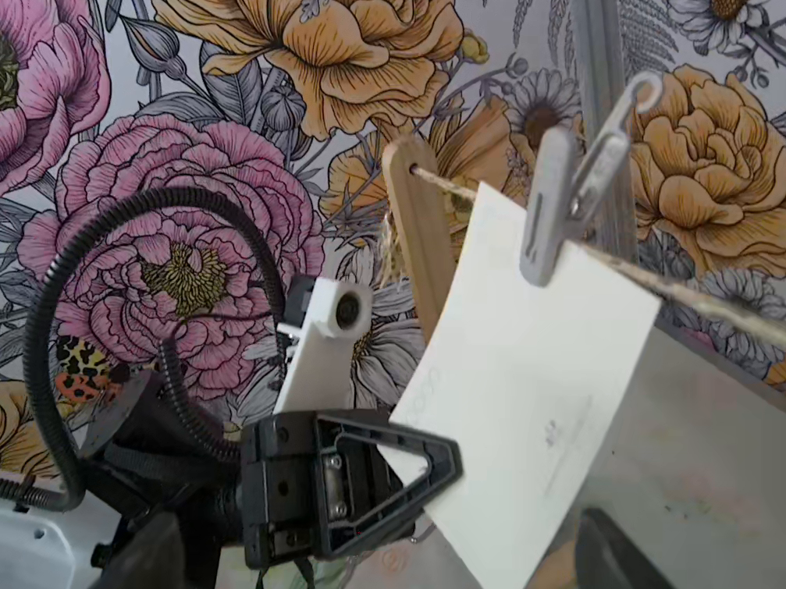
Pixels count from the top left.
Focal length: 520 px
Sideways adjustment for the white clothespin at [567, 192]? 6.6 cm right
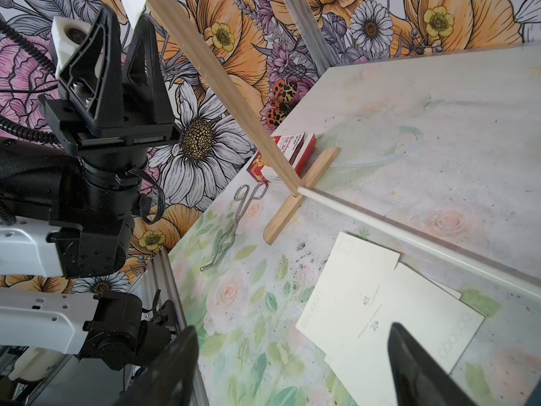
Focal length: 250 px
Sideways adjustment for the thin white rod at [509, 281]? 20.0 cm right
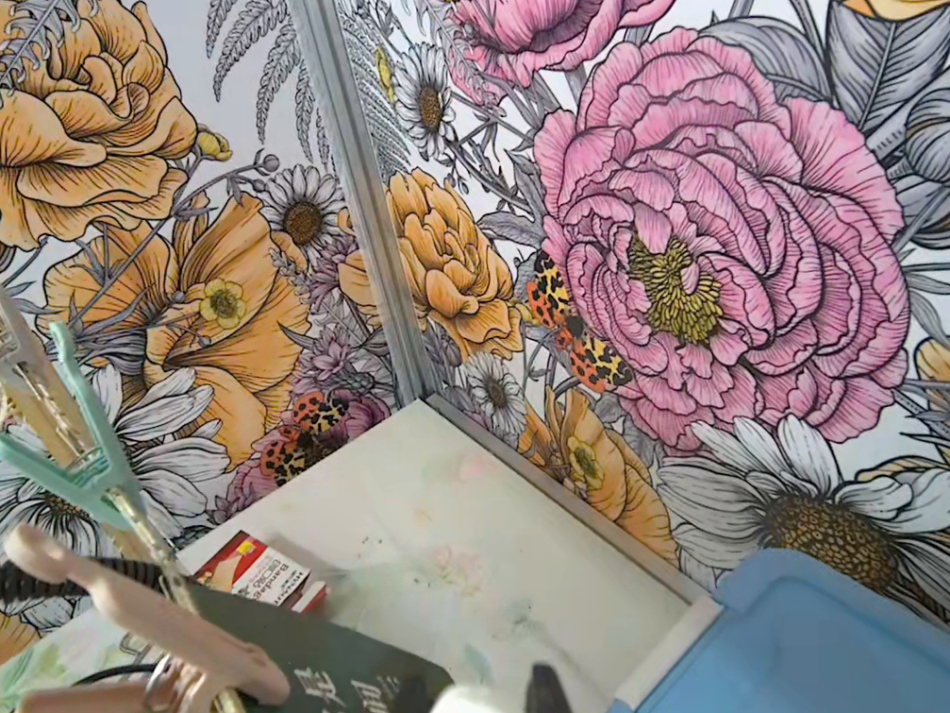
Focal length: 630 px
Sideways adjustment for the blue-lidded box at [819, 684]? 20.5 cm right
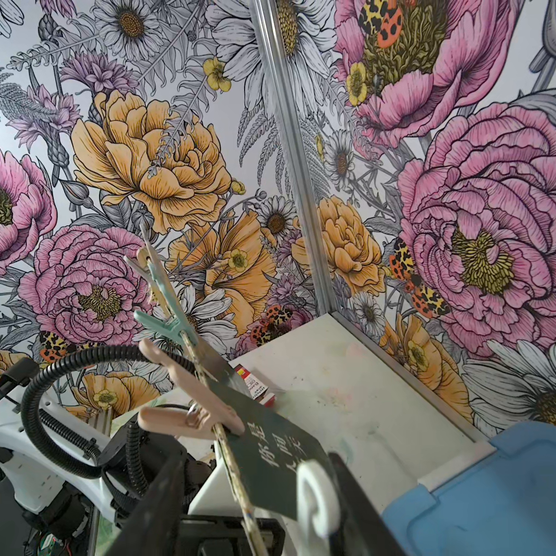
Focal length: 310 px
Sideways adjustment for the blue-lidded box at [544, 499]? 28.9 cm right
